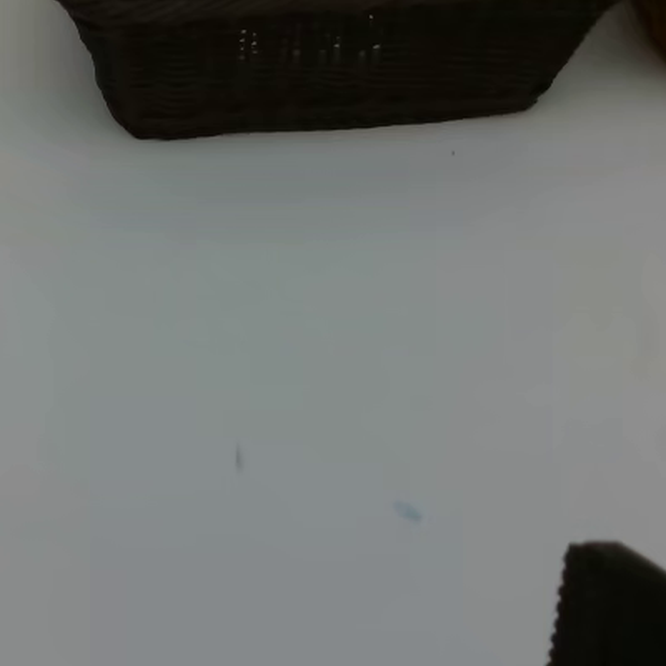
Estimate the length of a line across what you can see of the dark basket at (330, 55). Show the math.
Physical span ≈ 25.0 cm
Opposite edges: (79, 34), (586, 34)
Span in pixels = 586 − 79 = 507 px
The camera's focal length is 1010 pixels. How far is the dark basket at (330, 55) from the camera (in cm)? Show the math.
Distance = focal length × physical span / span in pixels = 1010 × 25.0 / 507 = 49.8 cm
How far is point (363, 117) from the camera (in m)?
0.54
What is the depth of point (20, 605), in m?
0.39
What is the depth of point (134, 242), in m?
0.50
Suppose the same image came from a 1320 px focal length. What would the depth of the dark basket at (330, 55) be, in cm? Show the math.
Distance = focal length × physical span / span in pixels = 1320 × 25.0 / 507 = 65.1 cm
